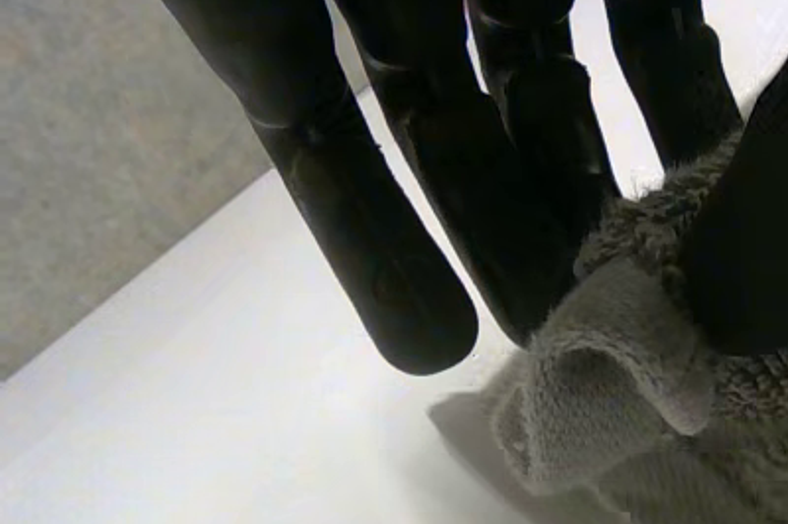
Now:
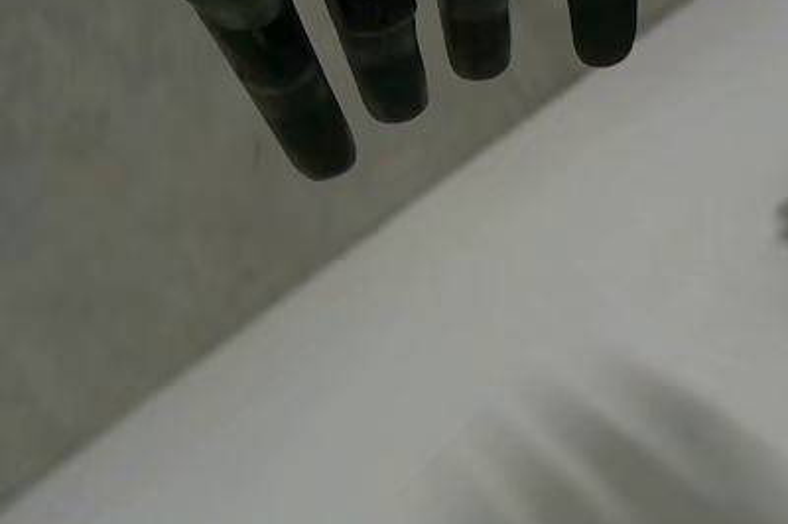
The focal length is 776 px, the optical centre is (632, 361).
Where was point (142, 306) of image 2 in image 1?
[83, 198]
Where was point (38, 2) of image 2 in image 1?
out of view
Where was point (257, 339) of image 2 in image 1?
[219, 231]
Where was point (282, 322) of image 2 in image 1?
[247, 210]
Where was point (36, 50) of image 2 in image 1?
out of view
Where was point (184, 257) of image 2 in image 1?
[126, 140]
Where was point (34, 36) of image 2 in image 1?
out of view
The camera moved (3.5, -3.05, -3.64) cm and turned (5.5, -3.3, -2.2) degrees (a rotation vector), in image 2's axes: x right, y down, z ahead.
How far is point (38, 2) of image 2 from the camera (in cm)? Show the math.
In image 1: out of view, so can't triangulate
Depth: about 49.4 cm
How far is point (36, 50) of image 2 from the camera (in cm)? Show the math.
In image 1: out of view, so can't triangulate
Depth: about 50.0 cm
